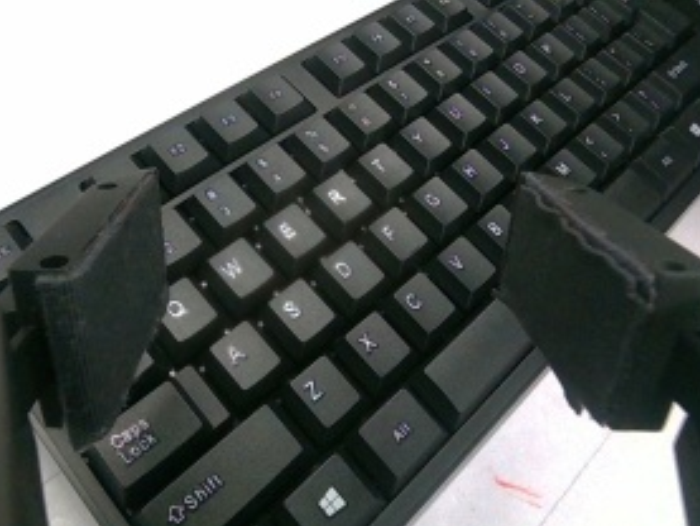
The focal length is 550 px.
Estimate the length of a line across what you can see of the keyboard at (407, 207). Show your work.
Real size ≈ 13.3 cm
Endpoints: (317, 41), (514, 403)
Size in the image = √((514 - 317)² + (403 - 41)²) = 412 px
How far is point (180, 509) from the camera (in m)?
0.118
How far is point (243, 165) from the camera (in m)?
0.162
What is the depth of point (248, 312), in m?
0.144
